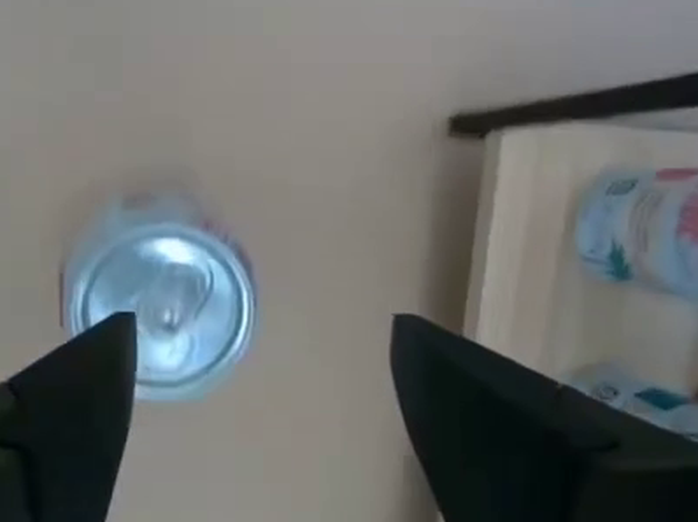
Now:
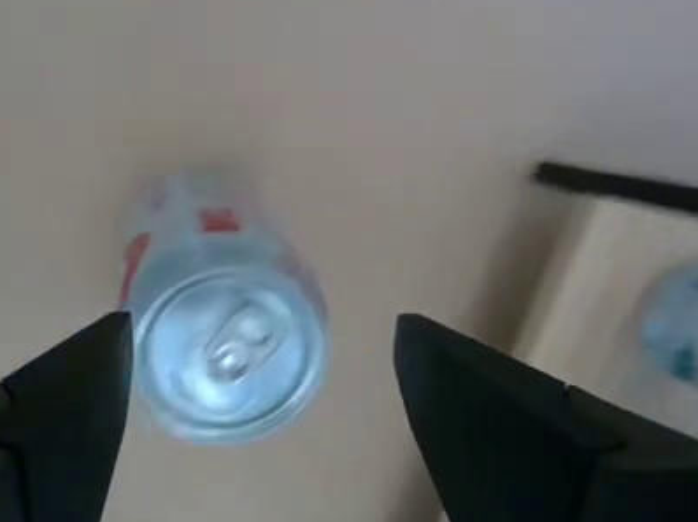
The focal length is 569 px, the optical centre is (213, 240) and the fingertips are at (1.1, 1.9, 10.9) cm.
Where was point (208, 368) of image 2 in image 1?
[147, 325]
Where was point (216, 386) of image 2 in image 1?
[159, 343]
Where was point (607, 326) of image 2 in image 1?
[547, 250]
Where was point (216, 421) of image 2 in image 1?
[165, 378]
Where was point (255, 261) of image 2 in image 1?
[169, 220]
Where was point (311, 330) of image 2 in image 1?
[237, 278]
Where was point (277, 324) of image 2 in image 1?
[204, 276]
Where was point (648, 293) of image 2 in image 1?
[573, 209]
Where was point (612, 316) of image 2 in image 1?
[549, 239]
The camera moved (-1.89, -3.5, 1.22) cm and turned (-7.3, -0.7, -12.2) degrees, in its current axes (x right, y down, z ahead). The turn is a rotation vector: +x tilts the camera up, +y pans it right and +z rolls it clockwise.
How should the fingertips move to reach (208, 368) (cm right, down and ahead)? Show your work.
Match in image 1: (147, 325)
Lens distortion: small
Corrected for the turn = (147, 325) rotated by (7.3, 0.7, 12.2) degrees = (146, 237)
Parallax in y = 237 - 368 = -131 px
Pixels from centre = 237 - 240 = -3 px
Depth = (focal length * move down - pixels from centre * move ahead) / parallax = (569 * (-3.5) - (-3) * 1.22) / (-131) = (-1991.5 - (-3.66)) / (-131) = -1987.84 / (-131) = 15.2 cm
Right of the camera = (x - centre x) * depth / focal length = (208 - 213) * 15.2 / 569 = -0.1 cm
Down from the camera = (y - centre y) * depth / focal length = (368 - 240) * 15.2 / 569 = 3.4 cm
From the fingertips = (right, down, depth) - fingertips = (-0.1, 3.4, 15.2) - (1.1, 1.9, 10.9) = (-1.2, 1.5, 4.3) cm
Would closing now pinch that exact spot? no
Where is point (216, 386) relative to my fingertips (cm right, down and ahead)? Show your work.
Match in image 1: (159, 343)
Lens distortion: small
Corrected for the turn = (159, 343) rotated by (7.3, 0.7, 12.2) degrees = (154, 257)
Parallax in y = 257 - 386 = -129 px
Pixels from centre = 257 - 240 = 17 px
Depth = (focal length * move down - pixels from centre * move ahead) / parallax = (569 * (-3.5) - 17 * 1.22) / (-129) = (-1991.5 - 20.74) / (-129) = -2012.24 / (-129) = 15.6 cm
Right of the camera = (x - centre x) * depth / focal length = (216 - 213) * 15.6 / 569 = 0.1 cm
Down from the camera = (y - centre y) * depth / focal length = (386 - 240) * 15.6 / 569 = 4.0 cm
From the fingertips = (right, down, depth) - fingertips = (0.1, 4.0, 15.6) - (1.1, 1.9, 10.9) = (-1.0, 2.1, 4.7) cm
Would closing now pinch that exact spot? no
